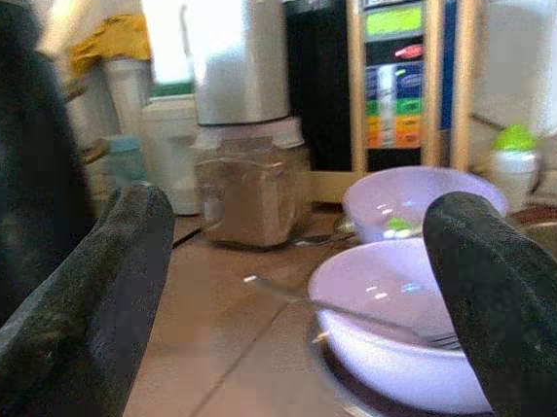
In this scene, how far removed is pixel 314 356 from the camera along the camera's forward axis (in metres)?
0.234

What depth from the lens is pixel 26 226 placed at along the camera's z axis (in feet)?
0.812

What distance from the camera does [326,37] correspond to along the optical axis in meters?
0.485

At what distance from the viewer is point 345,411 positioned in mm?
236

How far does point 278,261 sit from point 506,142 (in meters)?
0.329

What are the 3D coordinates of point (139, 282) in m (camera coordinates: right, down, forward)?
(-0.027, 0.015, 0.076)

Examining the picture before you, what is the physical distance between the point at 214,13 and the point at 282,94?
0.117 m

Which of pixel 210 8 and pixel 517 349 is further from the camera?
pixel 210 8

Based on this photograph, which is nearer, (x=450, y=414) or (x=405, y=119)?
(x=450, y=414)

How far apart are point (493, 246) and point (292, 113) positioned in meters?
0.478

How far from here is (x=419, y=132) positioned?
0.473 meters

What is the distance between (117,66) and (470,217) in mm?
745

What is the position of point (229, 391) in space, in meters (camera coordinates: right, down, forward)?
(-0.033, 0.121, 0.259)

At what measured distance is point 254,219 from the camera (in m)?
0.440

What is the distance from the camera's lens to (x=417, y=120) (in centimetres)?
47.0

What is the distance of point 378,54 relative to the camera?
0.466m

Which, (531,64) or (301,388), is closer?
(301,388)

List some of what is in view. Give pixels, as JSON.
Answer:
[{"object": "metal fork", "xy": [350, 312]}]
